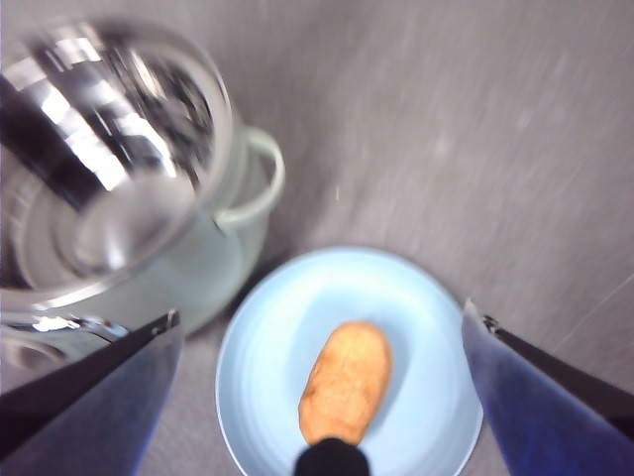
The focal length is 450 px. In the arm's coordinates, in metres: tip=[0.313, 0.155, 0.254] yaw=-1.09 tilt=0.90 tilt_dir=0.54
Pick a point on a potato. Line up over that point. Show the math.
Potato: pixel (347, 381)
Going straight down, the gripper lands at: (339, 418)
Error right in the image ≈ 0.006 m
Error up in the image ≈ 0.022 m
Image right, in the arm's axes = (cos(yaw), sin(yaw)) = (cos(-1.09), sin(-1.09)) = (0.462, -0.887)
Image up, in the arm's axes = (-sin(yaw), cos(yaw)) = (0.887, 0.462)
Move = error right × image right + error up × image up = 0.006 × (0.462, -0.887) + 0.022 × (0.887, 0.462) = (0.022, 0.005) m
New position = tip + move = (0.313, 0.155) + (0.022, 0.005) = (0.335, 0.160) m
Length of the move = √(0.022² + 0.005²) = 0.023 m
Lined up to begin with (within 0.02 m)? 0.023 ≥ 0.02, so no
